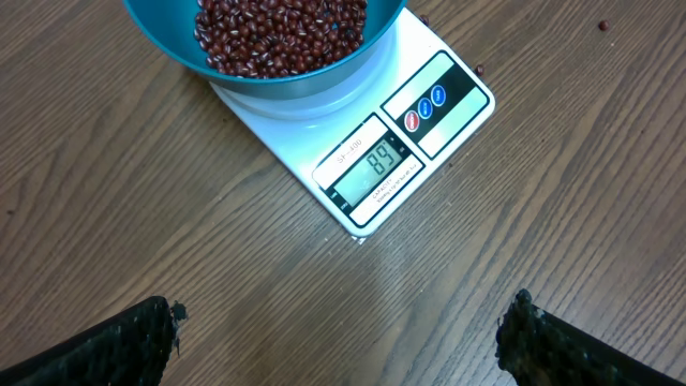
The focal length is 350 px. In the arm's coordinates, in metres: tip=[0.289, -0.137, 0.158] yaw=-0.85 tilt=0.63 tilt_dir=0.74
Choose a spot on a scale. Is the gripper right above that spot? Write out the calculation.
Scale: at (362, 138)
Spot straight below the gripper: (345, 278)
Error right in the image ≈ 0.012 m
Error up in the image ≈ 0.101 m
Image right, in the arm's axes = (cos(yaw), sin(yaw)) = (cos(-0.85), sin(-0.85)) = (0.660, -0.751)
Image up, in the arm's axes = (-sin(yaw), cos(yaw)) = (0.751, 0.660)
Move = error right × image right + error up × image up = 0.012 × (0.660, -0.751) + 0.101 × (0.751, 0.660) = (0.084, 0.058) m
Target = tip + move = (0.289, -0.137) + (0.084, 0.058) = (0.373, -0.079) m
Distance to move = √(0.084² + 0.058²) = 0.102 m
Lined up (within 0.02 m)? 0.102 ≥ 0.02, so no
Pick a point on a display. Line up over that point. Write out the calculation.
Display: at (377, 162)
Spot straight below the gripper: (345, 278)
Error right in the image ≈ 0.023 m
Error up in the image ≈ 0.084 m
Image right, in the arm's axes = (cos(yaw), sin(yaw)) = (cos(-0.85), sin(-0.85)) = (0.660, -0.751)
Image up, in the arm's axes = (-sin(yaw), cos(yaw)) = (0.751, 0.660)
Move = error right × image right + error up × image up = 0.023 × (0.660, -0.751) + 0.084 × (0.751, 0.660) = (0.078, 0.038) m
Target = tip + move = (0.289, -0.137) + (0.078, 0.038) = (0.367, -0.099) m
Distance to move = √(0.078² + 0.038²) = 0.087 m
Lined up before moving (within 0.02 m)? 0.087 ≥ 0.02, so no
